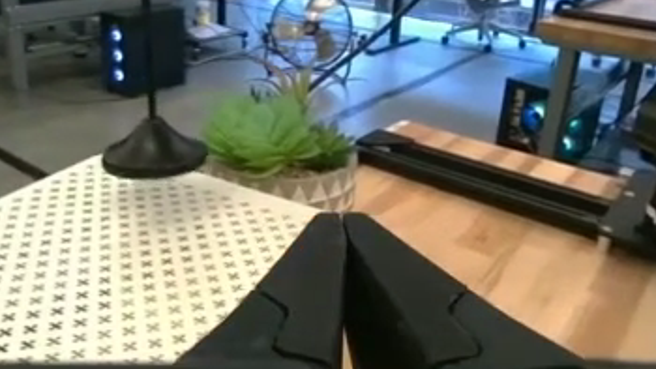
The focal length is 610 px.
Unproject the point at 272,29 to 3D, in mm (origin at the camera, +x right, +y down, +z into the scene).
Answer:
(-385, -1075, 4108)

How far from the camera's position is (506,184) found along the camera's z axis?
30.17 inches

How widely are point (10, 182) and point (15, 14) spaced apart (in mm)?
1167

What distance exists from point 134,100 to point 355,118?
4.294 ft

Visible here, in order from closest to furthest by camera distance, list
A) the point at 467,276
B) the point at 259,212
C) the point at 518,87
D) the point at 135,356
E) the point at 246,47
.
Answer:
1. the point at 135,356
2. the point at 259,212
3. the point at 467,276
4. the point at 518,87
5. the point at 246,47

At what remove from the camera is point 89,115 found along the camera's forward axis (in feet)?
10.61

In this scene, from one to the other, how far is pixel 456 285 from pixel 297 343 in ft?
0.08

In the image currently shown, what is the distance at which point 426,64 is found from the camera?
4.38 metres

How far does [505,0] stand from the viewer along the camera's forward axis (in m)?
4.53

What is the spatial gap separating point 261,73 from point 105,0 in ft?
3.68

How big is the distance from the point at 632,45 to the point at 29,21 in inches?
115.84

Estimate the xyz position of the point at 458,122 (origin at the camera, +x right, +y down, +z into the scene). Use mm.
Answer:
(706, -343, 3355)

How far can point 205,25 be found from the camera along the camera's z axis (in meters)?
4.39

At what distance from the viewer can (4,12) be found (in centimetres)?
311.1

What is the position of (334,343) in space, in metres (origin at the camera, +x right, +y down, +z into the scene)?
(0.001, 0.016, 0.064)

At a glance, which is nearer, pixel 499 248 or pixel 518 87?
pixel 499 248

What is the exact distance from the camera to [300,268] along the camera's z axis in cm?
8.2

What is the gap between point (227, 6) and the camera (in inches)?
195.38

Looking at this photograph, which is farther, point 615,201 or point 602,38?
point 602,38

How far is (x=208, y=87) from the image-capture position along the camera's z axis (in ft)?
12.28

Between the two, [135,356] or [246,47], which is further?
[246,47]

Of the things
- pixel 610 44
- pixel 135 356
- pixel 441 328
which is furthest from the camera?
pixel 610 44

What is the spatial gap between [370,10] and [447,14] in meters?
0.62
